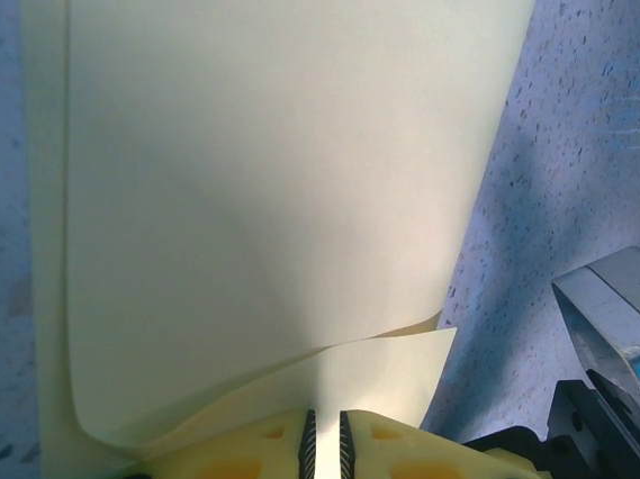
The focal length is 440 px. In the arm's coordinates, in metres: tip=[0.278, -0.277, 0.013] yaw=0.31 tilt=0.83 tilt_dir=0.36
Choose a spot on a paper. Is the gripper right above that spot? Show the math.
Paper: pixel (277, 156)
Going straight down, the gripper lands at: (311, 419)
Offset right in the picture ≈ -0.006 m
Offset up in the picture ≈ 0.057 m
Picture right, in the arm's axes = (cos(yaw), sin(yaw)) = (cos(0.31), sin(0.31)) = (0.952, 0.305)
Picture up, in the arm's axes = (-sin(yaw), cos(yaw)) = (-0.305, 0.952)
Move = offset right · picture right + offset up · picture up = -0.006 · (0.952, 0.305) + 0.057 · (-0.305, 0.952) = (-0.023, 0.052) m
Target = tip + move = (0.278, -0.277) + (-0.023, 0.052) = (0.255, -0.225) m
Length of the move = √((-0.023)² + 0.052²) = 0.057 m
Lined up (within 0.02 m)? 0.057 ≥ 0.02, so no
